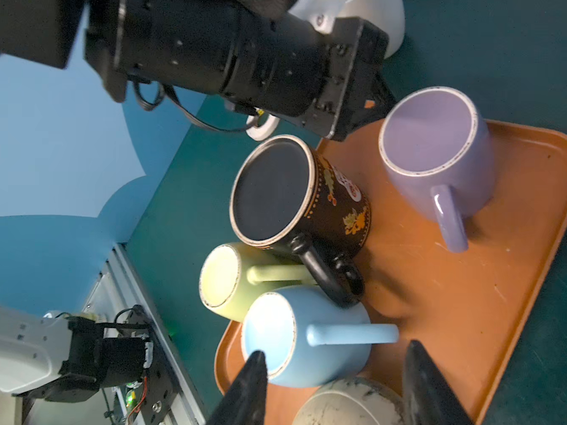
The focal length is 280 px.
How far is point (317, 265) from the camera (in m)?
0.236
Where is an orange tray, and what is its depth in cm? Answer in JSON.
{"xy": [457, 302], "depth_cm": 24.8}
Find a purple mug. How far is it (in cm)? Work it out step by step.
Location: (435, 135)
Edge pixels: (398, 102), (485, 204)
Apparent span = sqrt((485 - 398)**2 + (204 - 102)**2) = 134 px
Real span ~ 10.9 cm
Depth = focal length * real span / apparent span = 280 * 10.9 / 134 = 22.8 cm
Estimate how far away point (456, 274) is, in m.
0.256
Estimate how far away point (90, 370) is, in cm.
35.5
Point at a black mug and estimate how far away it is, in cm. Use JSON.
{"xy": [300, 212], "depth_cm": 23.1}
